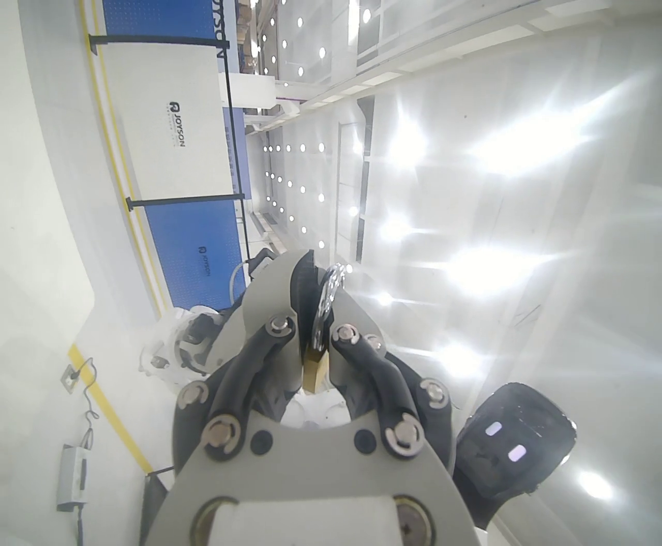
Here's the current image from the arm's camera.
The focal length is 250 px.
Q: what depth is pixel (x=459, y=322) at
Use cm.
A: roughly 433.9 centimeters
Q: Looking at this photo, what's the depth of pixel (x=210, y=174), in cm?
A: roughly 266.7 centimeters
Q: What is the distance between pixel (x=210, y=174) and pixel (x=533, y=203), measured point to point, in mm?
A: roughly 3894 millimeters
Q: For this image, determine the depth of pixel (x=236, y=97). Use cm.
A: roughly 592.1 centimeters
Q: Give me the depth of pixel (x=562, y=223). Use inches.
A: roughly 106.8 inches
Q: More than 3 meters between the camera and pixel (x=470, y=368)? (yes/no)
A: yes
